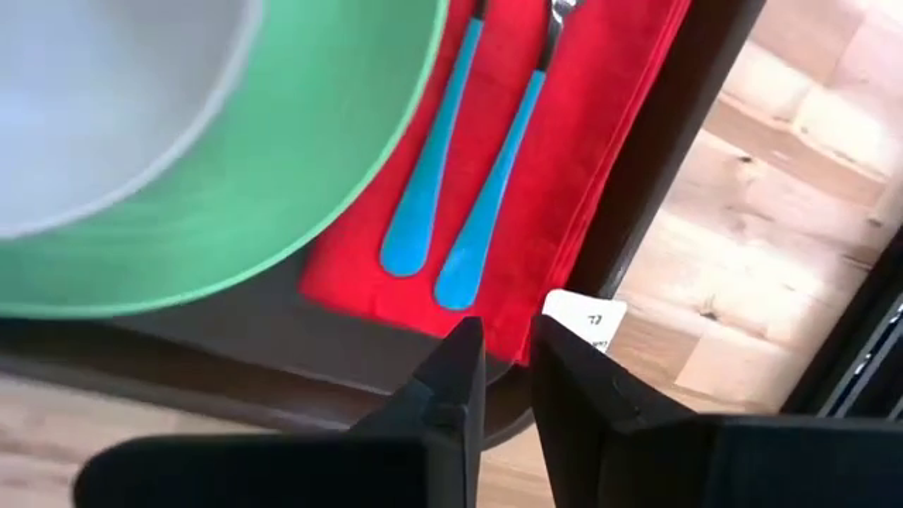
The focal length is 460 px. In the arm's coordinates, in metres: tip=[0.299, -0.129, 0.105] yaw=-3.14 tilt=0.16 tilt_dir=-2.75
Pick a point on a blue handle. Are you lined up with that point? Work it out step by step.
Blue handle: pixel (462, 270)
Going straight down, the gripper lands at: (449, 233)
Offset right in the image ≈ 0.006 m
Offset up in the image ≈ -0.018 m
Image right, in the arm's axes = (cos(yaw), sin(yaw)) = (cos(-3.14), sin(-3.14)) = (-1.000, -0.002)
Image up, in the arm's axes = (-sin(yaw), cos(yaw)) = (0.002, -1.000)
Move = offset right · image right + offset up · image up = 0.006 · (-1.000, -0.002) + (-0.018) · (0.002, -1.000) = (-0.006, 0.018) m
New position = tip + move = (0.299, -0.129) + (-0.006, 0.018) = (0.293, -0.111) m
Distance to move = √((-0.006)² + 0.018²) = 0.019 m
Lined up (within 0.02 m)? 0.019 < 0.02, so yes
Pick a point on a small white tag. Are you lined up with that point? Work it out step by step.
Small white tag: pixel (590, 316)
Going straight down, the gripper lands at: (449, 233)
Offset right in the image ≈ 0.067 m
Offset up in the image ≈ -0.042 m
Image right, in the arm's axes = (cos(yaw), sin(yaw)) = (cos(-3.14), sin(-3.14)) = (-1.000, -0.002)
Image up, in the arm's axes = (-sin(yaw), cos(yaw)) = (0.002, -1.000)
Move = offset right · image right + offset up · image up = 0.067 · (-1.000, -0.002) + (-0.042) · (0.002, -1.000) = (-0.067, 0.042) m
New position = tip + move = (0.299, -0.129) + (-0.067, 0.042) = (0.232, -0.087) m
Distance to move = √((-0.067)² + 0.042²) = 0.079 m
Lined up (within 0.02 m)? 0.079 ≥ 0.02, so no
